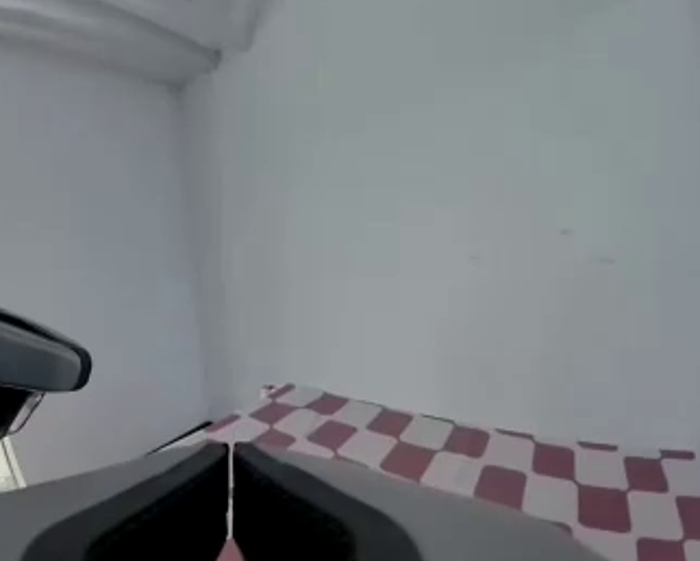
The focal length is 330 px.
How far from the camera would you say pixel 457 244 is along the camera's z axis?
43.32 inches

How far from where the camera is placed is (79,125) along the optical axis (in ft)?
3.128

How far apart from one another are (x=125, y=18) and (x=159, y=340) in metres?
1.450

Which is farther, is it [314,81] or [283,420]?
[314,81]

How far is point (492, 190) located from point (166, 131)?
4.788 ft

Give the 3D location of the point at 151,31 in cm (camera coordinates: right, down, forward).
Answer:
(-74.1, -107.3, 100.0)

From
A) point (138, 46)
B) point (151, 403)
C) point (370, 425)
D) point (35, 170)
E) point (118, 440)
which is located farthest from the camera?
point (151, 403)

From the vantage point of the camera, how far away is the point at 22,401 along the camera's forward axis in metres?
0.122

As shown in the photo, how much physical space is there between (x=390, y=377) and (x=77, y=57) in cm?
185.2

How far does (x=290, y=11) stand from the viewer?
1174mm

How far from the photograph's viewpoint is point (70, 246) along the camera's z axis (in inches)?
37.30

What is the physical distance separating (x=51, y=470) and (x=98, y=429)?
27.3cm

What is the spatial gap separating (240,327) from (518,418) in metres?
1.178

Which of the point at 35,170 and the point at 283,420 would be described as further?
the point at 35,170

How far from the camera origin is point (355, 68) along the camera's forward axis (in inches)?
44.28

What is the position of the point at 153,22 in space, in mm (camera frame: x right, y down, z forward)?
(-721, -1101, 982)

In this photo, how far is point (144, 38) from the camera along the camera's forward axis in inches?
38.92

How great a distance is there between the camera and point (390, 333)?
48.02 inches

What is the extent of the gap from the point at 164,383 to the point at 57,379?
5.044 feet

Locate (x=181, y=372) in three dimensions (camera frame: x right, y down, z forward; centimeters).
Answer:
(-83.4, 48.9, 149.2)

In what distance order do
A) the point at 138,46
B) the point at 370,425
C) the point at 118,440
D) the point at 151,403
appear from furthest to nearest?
the point at 151,403, the point at 118,440, the point at 138,46, the point at 370,425

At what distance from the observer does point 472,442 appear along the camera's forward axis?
1.757 ft

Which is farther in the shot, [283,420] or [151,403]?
[151,403]
